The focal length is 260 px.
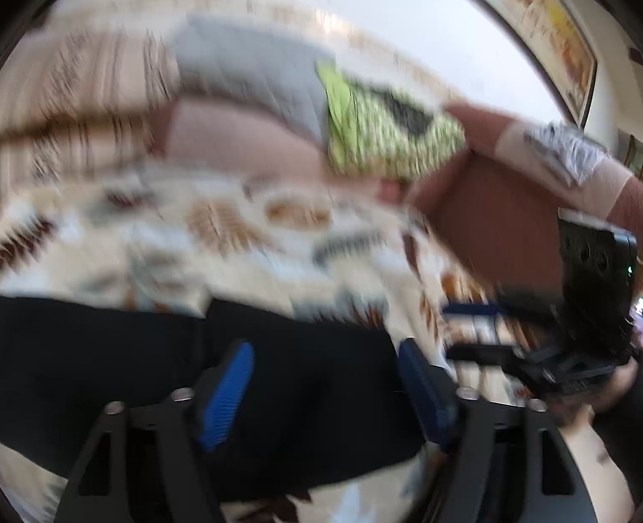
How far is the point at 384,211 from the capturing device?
76.3 centimetres

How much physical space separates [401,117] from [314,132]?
0.28 meters

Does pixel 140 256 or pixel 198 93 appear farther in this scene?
pixel 198 93

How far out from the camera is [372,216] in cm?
66.8

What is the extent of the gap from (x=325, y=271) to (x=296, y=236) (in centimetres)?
8.8

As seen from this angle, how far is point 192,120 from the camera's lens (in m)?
0.58

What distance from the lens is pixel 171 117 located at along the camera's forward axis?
55.2 cm

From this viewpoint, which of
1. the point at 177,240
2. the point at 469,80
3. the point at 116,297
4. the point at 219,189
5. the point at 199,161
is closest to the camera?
the point at 116,297

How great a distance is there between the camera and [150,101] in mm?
448

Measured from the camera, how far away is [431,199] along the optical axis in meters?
0.88

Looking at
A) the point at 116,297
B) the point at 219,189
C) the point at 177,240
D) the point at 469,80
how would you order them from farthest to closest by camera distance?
the point at 469,80
the point at 219,189
the point at 177,240
the point at 116,297

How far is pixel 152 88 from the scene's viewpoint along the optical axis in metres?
0.43

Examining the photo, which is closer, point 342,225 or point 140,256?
point 140,256

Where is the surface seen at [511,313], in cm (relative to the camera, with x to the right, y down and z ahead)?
(13.5, 3.5, 14.5)

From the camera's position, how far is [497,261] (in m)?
0.62

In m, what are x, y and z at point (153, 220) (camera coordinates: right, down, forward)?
(-0.234, -0.060, 0.303)

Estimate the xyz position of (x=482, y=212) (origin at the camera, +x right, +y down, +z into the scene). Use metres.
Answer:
(0.509, -0.160, 0.699)

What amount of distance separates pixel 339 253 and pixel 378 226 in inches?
9.13

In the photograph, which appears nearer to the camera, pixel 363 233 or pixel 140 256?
pixel 140 256

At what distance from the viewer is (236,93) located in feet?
1.91

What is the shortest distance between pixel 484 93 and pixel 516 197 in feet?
2.70

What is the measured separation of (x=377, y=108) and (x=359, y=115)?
68 mm

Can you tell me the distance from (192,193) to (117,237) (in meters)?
0.19
